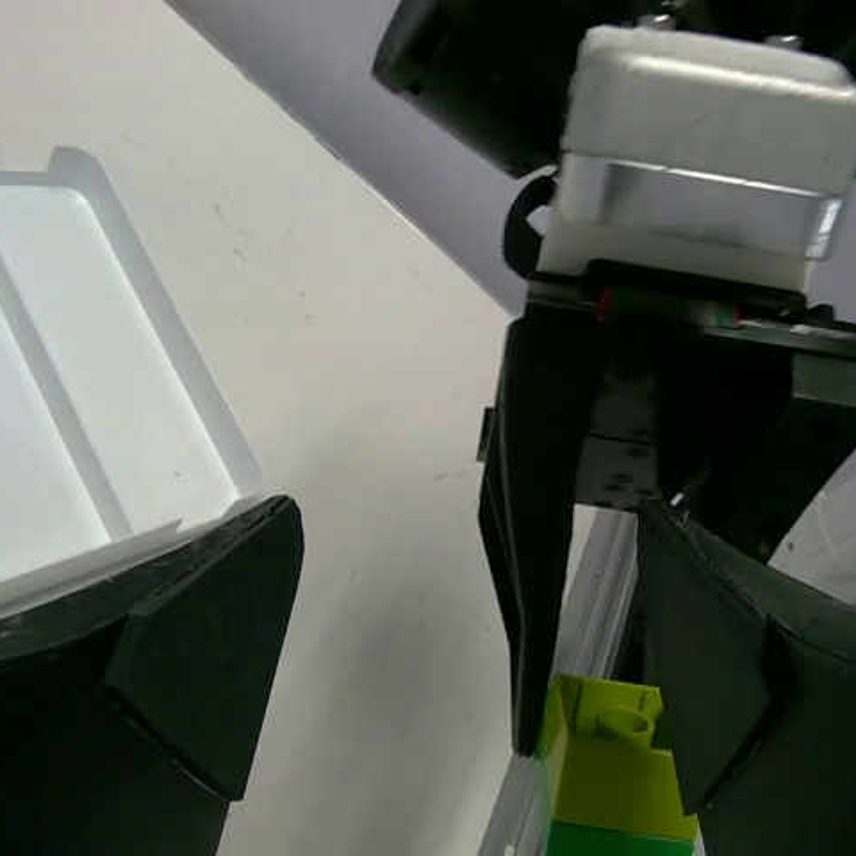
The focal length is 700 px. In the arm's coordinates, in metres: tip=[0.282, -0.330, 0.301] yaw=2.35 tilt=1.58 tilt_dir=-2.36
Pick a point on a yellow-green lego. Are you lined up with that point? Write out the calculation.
Yellow-green lego: at (609, 767)
Spot straight below the gripper: (134, 784)
Offset right in the picture: about 0.046 m
Offset up in the picture: about -0.042 m, ignoring height (the point only appears above the landing spot because of the viewpoint)
Picture right, in the arm's axes = (cos(yaw), sin(yaw)) = (cos(2.35), sin(2.35)) = (-0.703, 0.711)
Picture up, in the arm's axes = (-sin(yaw), cos(yaw)) = (-0.711, -0.703)
Move = offset right * picture right + offset up * picture up = 0.046 * (-0.703, 0.711) + (-0.042) * (-0.711, -0.703) = (-0.002, 0.062) m
New position = tip + move = (0.282, -0.330) + (-0.002, 0.062) = (0.280, -0.268) m
Length of the move = sqrt((-0.002)^2 + 0.062^2) = 0.062 m
Lined up (within 0.02 m)? 0.062 >= 0.02, so no
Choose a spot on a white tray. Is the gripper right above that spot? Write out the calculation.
White tray: at (90, 444)
Spot straight below the gripper: (134, 784)
Offset right in the picture: about -0.078 m
Offset up in the picture: about 0.160 m
Picture right, in the arm's axes = (cos(yaw), sin(yaw)) = (cos(2.35), sin(2.35)) = (-0.703, 0.711)
Picture up, in the arm's axes = (-sin(yaw), cos(yaw)) = (-0.711, -0.703)
Move = offset right * picture right + offset up * picture up = -0.078 * (-0.703, 0.711) + 0.160 * (-0.711, -0.703) = (-0.059, -0.168) m
New position = tip + move = (0.282, -0.330) + (-0.059, -0.168) = (0.223, -0.498) m
Length of the move = sqrt((-0.059)^2 + (-0.168)^2) = 0.178 m
Lined up (within 0.02 m)? 0.178 >= 0.02, so no
